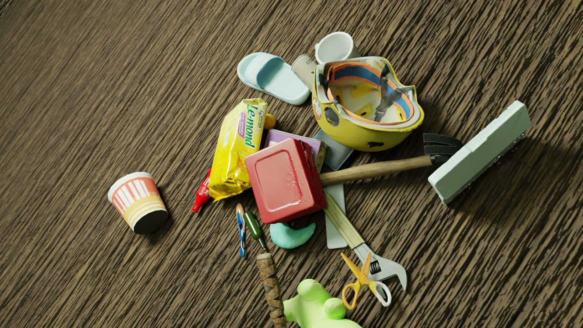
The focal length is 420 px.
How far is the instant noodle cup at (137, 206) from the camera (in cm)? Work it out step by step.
Edge pixels: (123, 176), (155, 230)
Actual span ≈ 16.3 cm
Span in the image = √((155 - 123)² + (230 - 176)²) = 63 px
Depth = focal length × actual span / span in the image = 420 × 16.3 / 63 = 108.7 cm
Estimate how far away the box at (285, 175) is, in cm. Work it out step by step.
Edge pixels: (274, 144), (296, 218)
Actual span ≈ 16.1 cm
Span in the image = √((296 - 274)² + (218 - 144)²) = 77 px
Depth = focal length × actual span / span in the image = 420 × 16.1 / 77 = 87.8 cm
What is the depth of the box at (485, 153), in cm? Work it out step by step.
Edge pixels: (436, 192), (528, 112)
Actual span ≈ 21.5 cm
Span in the image = √((528 - 436)² + (192 - 112)²) = 122 px
Depth = focal length × actual span / span in the image = 420 × 21.5 / 122 = 74.0 cm
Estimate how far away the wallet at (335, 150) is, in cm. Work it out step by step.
Edge pixels: (313, 137), (345, 161)
Actual span ≈ 9.2 cm
Span in the image = √((345 - 313)² + (161 - 137)²) = 40 px
Depth = focal length × actual span / span in the image = 420 × 9.2 / 40 = 96.6 cm
